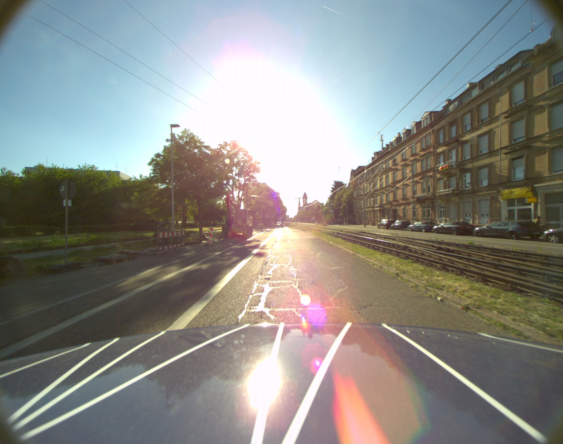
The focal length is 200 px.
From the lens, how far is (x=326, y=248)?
11.3 meters

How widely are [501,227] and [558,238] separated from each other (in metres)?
3.67

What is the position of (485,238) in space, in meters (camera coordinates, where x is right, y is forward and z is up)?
(16.71, 16.28, -1.18)

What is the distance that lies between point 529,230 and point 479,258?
510 inches

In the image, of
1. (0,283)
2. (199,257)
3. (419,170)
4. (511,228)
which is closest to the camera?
(0,283)

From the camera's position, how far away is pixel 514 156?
19.0 metres

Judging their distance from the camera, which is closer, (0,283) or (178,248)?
(0,283)

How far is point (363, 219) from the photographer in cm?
5684

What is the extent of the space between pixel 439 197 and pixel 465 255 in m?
24.3

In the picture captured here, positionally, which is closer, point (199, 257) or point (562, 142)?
point (199, 257)

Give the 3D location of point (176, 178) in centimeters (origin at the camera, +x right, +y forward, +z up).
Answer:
(-884, 1652, 382)

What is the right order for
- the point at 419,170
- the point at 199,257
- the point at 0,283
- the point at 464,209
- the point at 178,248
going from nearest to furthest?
the point at 0,283 < the point at 199,257 < the point at 178,248 < the point at 464,209 < the point at 419,170

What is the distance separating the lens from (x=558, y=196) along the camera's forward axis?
16.3 metres

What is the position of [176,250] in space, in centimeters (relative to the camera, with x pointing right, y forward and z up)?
(-610, 1141, -151)

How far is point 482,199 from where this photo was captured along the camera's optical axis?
73.6 feet

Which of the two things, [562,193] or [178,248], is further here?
[562,193]

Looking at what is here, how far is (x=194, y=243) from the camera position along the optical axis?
14360 mm

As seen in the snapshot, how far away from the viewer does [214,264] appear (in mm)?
8599

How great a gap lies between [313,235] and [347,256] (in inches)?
446

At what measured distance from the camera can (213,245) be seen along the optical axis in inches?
548

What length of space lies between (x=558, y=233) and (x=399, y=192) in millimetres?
27345

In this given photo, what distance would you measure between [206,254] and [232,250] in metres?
2.01

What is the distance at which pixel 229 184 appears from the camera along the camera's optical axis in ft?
122
